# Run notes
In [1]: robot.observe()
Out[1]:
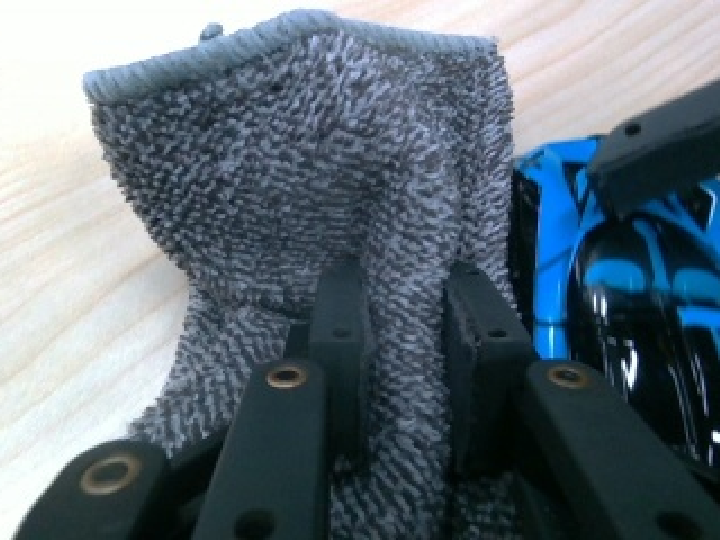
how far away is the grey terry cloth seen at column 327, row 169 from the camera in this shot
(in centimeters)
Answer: 8.5 cm
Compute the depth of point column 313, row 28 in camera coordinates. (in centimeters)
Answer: 8.2 cm
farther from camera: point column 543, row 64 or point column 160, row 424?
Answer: Point column 543, row 64
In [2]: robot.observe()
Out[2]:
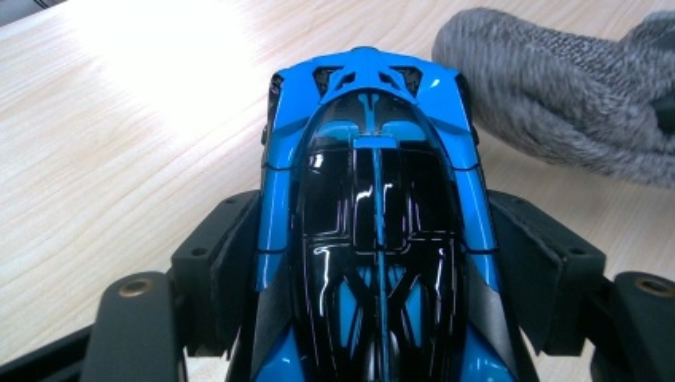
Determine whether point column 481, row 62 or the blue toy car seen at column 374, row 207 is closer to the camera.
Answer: The blue toy car seen at column 374, row 207
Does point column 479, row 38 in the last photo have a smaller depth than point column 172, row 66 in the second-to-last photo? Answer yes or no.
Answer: No
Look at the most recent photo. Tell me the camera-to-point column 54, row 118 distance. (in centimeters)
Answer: 23.5 cm
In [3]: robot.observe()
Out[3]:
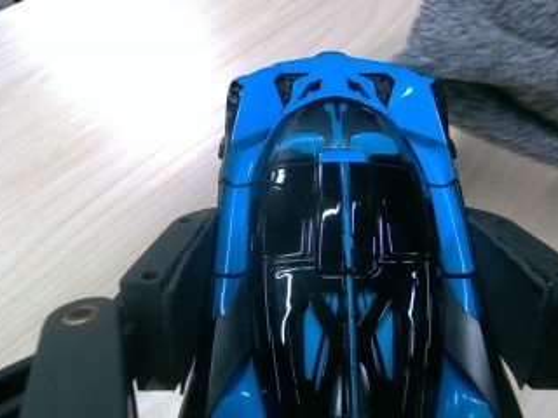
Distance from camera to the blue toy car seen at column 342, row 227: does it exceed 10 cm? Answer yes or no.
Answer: No
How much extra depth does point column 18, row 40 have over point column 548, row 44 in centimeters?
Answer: 17.2 cm
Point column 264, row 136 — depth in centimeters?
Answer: 9.7 cm
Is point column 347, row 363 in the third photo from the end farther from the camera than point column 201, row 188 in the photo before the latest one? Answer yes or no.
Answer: No
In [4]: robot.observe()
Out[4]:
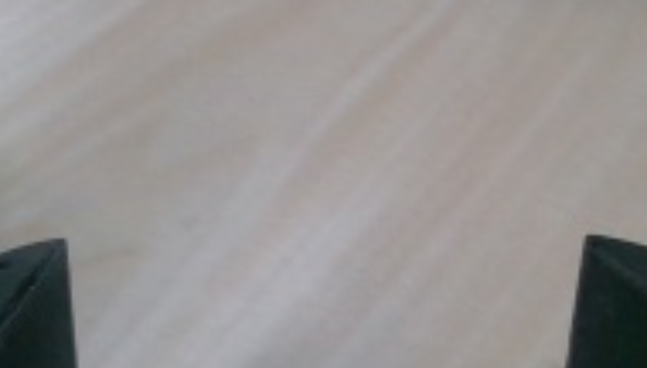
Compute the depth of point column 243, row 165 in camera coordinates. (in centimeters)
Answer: 18.0 cm
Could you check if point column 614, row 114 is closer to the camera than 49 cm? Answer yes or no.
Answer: Yes
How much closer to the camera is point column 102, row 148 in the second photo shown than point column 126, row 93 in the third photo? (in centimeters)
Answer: 4.0 cm
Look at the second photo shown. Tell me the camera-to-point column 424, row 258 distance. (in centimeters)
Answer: 7.6 cm
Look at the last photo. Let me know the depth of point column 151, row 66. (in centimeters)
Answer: 19.5 cm
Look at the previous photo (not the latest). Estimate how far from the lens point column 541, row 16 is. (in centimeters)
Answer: 12.7 cm
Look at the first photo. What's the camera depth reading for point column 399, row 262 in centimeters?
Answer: 8.6 cm
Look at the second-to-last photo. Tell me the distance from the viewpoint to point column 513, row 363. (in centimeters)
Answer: 6.9 cm
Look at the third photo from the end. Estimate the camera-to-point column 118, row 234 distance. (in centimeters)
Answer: 19.0 cm
